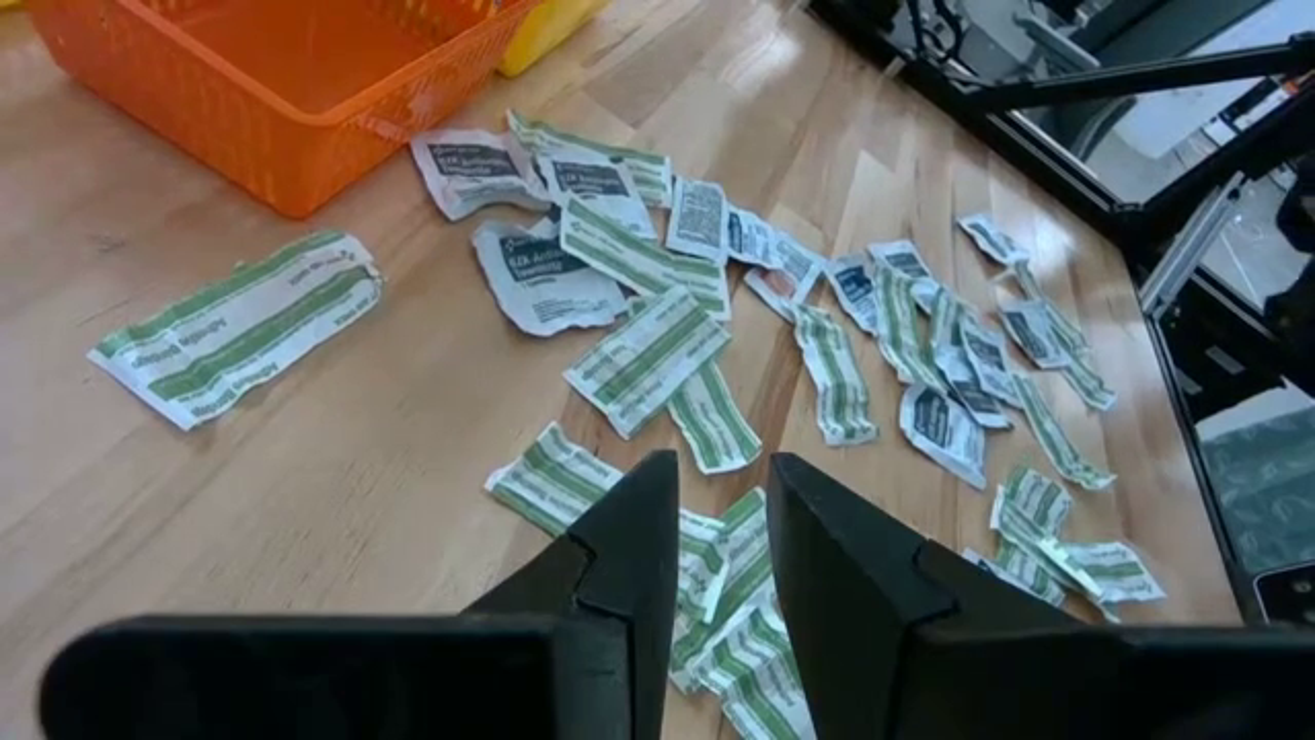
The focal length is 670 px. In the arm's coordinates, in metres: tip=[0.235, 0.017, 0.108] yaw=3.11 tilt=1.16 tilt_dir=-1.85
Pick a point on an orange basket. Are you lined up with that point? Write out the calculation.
Orange basket: pixel (185, 68)
Where the gripper would land if it went straight down: (502, 688)
Gap right in the image ≈ -0.136 m
Gap up in the image ≈ 0.131 m
Image right, in the arm's axes = (cos(yaw), sin(yaw)) = (cos(3.11), sin(3.11)) = (-1.000, 0.032)
Image up, in the arm's axes = (-sin(yaw), cos(yaw)) = (-0.032, -1.000)
Move = gap right * image right + gap up * image up = -0.136 * (-1.000, 0.032) + 0.131 * (-0.032, -1.000) = (0.132, -0.135) m
New position = tip + move = (0.235, 0.017) + (0.132, -0.135) = (0.367, -0.118) m
Distance to move = sqrt(0.132^2 + (-0.135)^2) = 0.189 m
Lined up (within 0.02 m)? 0.189 >= 0.02, so no
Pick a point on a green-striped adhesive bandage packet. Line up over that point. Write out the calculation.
Green-striped adhesive bandage packet: pixel (190, 358)
Where the gripper would land if it went straight down: (502, 688)
Gap right in the image ≈ -0.109 m
Gap up in the image ≈ 0.073 m
Image right, in the arm's axes = (cos(yaw), sin(yaw)) = (cos(3.11), sin(3.11)) = (-1.000, 0.032)
Image up, in the arm's axes = (-sin(yaw), cos(yaw)) = (-0.032, -1.000)
Move = gap right * image right + gap up * image up = -0.109 * (-1.000, 0.032) + 0.073 * (-0.032, -1.000) = (0.107, -0.076) m
New position = tip + move = (0.235, 0.017) + (0.107, -0.076) = (0.342, -0.059) m
Distance to move = sqrt(0.107^2 + (-0.076)^2) = 0.131 m
Lined up to begin with (within 0.02 m)? 0.131 >= 0.02, so no
